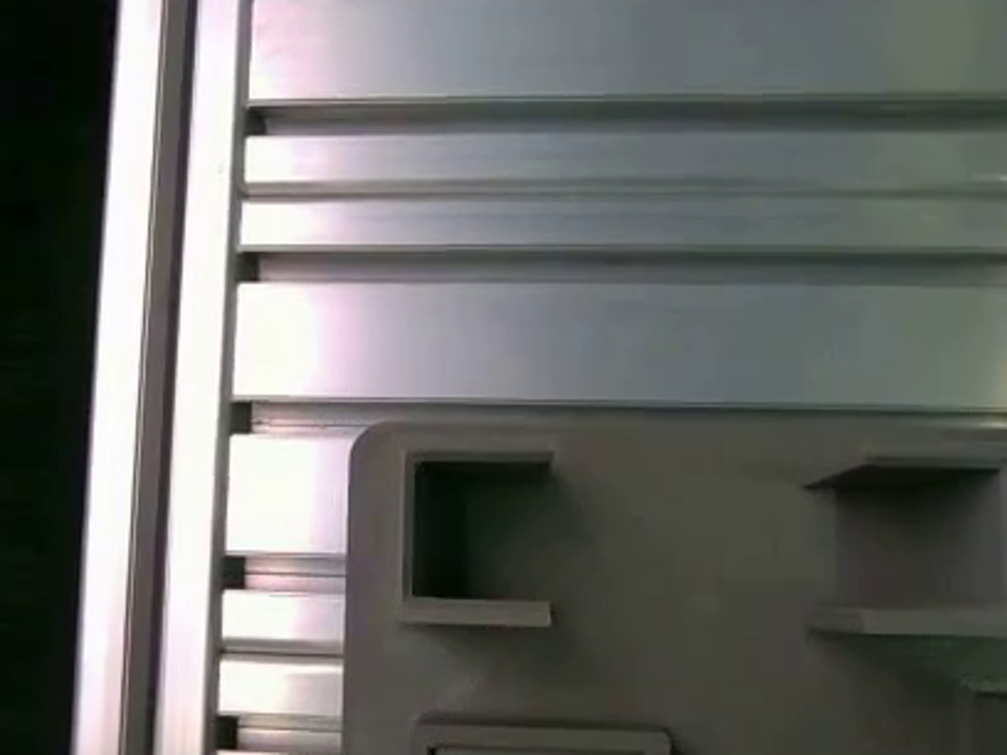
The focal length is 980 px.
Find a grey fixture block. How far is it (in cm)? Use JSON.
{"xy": [936, 519], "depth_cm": 21.4}
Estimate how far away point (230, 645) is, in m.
0.244
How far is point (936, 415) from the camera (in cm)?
23.2
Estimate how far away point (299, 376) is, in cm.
24.7
